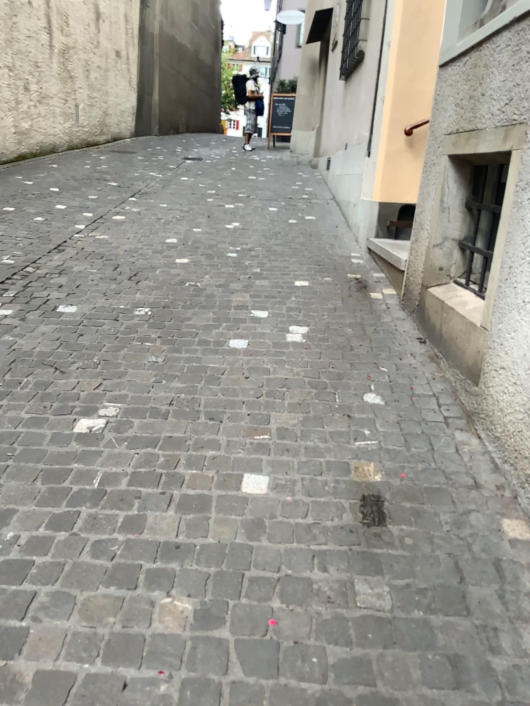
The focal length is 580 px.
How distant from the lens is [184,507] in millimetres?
1854

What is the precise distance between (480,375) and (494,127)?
1016 mm

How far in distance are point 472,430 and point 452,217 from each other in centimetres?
123

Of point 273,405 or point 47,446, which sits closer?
point 47,446

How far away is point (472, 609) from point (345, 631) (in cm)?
35

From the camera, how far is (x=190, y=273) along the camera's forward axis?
420cm

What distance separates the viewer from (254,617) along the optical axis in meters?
1.47

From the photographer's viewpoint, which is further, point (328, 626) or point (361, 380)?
point (361, 380)

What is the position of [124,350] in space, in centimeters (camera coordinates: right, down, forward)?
(-71, 3, 294)

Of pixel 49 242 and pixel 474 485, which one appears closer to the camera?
pixel 474 485

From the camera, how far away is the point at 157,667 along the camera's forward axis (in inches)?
52.2

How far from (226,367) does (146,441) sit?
0.72m

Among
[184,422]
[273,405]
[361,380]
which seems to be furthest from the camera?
[361,380]

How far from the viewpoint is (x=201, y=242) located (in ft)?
16.3

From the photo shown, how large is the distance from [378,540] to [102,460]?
39.0 inches

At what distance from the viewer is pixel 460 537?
177 centimetres

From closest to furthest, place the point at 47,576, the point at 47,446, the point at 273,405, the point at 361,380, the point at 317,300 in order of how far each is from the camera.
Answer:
the point at 47,576 → the point at 47,446 → the point at 273,405 → the point at 361,380 → the point at 317,300

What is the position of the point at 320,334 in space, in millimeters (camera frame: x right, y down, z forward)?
(312, -64, 3238)

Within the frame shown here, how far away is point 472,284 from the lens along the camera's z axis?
108 inches

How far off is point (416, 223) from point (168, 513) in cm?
238

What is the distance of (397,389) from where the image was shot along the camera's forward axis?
2.66 m

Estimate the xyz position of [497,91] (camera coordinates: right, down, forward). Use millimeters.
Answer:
(951, -1039, 2381)

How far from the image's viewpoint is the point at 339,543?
68.1 inches
